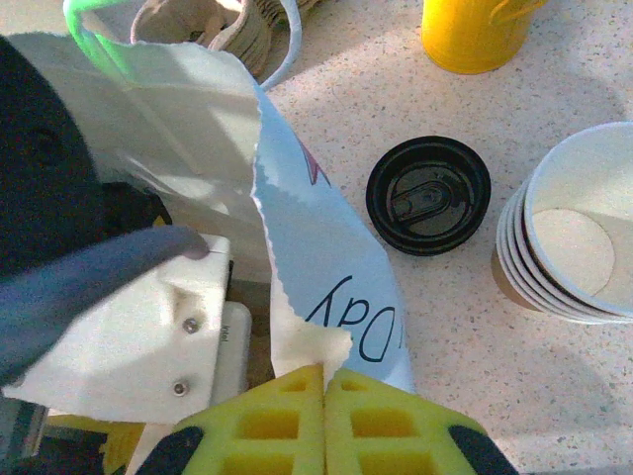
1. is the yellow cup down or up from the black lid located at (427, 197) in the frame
up
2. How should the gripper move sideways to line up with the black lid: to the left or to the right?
right
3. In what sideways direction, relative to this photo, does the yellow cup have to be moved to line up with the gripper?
left
